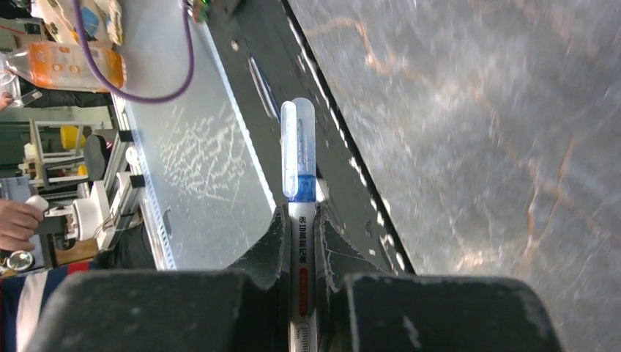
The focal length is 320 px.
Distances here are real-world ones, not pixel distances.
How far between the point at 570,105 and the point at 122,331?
0.20 metres

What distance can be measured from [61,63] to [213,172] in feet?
1.35

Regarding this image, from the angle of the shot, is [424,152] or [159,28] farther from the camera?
[159,28]

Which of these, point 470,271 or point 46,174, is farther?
point 46,174

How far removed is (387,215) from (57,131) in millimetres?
4989

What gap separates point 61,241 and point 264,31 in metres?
0.81

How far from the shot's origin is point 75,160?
3.63 meters

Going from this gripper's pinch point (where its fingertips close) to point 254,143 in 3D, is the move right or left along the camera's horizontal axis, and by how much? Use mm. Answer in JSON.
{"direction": "left", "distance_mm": 58}

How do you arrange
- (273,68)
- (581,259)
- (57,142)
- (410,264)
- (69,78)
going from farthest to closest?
1. (57,142)
2. (69,78)
3. (273,68)
4. (410,264)
5. (581,259)

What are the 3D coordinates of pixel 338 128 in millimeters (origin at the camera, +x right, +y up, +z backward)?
(25, 40, -262)

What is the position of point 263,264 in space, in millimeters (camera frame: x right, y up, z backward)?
(-11, -22, -81)

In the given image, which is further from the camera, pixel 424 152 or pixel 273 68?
pixel 273 68

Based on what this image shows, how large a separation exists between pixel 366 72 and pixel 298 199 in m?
0.15

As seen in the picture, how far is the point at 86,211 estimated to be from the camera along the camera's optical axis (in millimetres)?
801

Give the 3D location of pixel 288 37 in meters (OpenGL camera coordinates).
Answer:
(-0.019, 0.130, -0.292)

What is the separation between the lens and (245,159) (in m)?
0.36

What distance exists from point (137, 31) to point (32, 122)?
457.8cm

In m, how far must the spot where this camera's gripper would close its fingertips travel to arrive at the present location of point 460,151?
0.11

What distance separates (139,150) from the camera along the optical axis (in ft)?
2.13

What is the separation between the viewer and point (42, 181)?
305.7 cm

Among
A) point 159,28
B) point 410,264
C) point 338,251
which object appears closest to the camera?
point 338,251

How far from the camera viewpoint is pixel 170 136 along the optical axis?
20.47 inches

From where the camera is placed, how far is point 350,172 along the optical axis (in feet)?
0.85

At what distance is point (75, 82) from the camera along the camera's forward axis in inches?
23.64

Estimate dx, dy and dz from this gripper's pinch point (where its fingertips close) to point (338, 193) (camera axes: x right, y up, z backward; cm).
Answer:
(2.7, 0.2, -12.1)

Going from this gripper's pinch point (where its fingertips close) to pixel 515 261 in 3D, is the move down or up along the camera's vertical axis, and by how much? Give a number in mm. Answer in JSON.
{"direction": "down", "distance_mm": 31}

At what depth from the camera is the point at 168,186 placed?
1.814 feet
